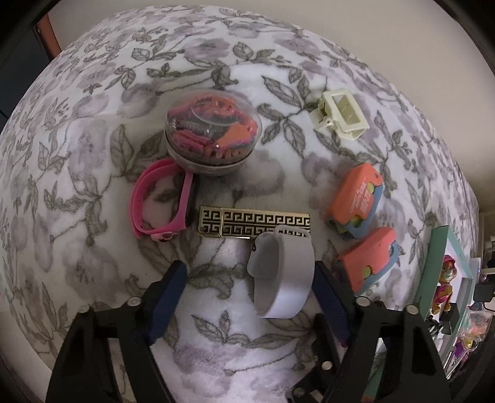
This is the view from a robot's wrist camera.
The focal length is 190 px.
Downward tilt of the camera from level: 75°
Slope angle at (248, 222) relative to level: 1°
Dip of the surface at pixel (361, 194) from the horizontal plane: 1°
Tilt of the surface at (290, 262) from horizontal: 20°
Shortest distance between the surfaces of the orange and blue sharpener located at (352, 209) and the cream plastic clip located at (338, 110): 1.3 inches
